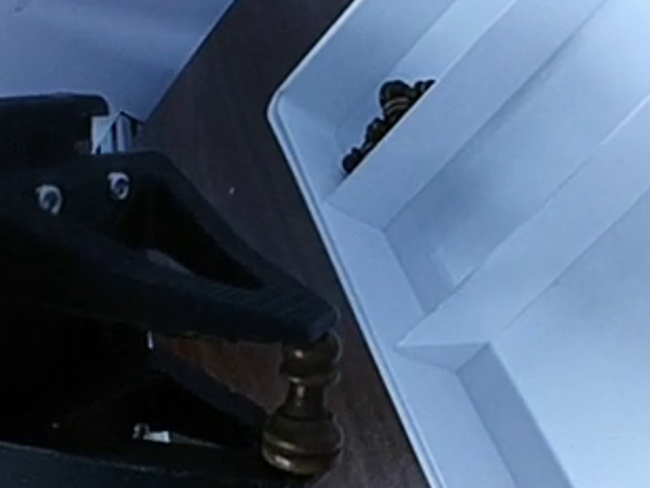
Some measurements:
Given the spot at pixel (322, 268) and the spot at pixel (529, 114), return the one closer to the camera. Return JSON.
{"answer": "spot at pixel (529, 114)"}

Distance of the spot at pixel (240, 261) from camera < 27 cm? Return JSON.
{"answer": true}

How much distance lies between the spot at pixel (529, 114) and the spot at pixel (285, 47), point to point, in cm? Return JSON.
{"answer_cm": 23.0}

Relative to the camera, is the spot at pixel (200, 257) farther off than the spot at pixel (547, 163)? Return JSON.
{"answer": false}

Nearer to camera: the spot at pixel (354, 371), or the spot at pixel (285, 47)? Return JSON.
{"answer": "spot at pixel (354, 371)"}

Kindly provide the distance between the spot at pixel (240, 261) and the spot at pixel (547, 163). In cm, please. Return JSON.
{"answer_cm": 14.4}

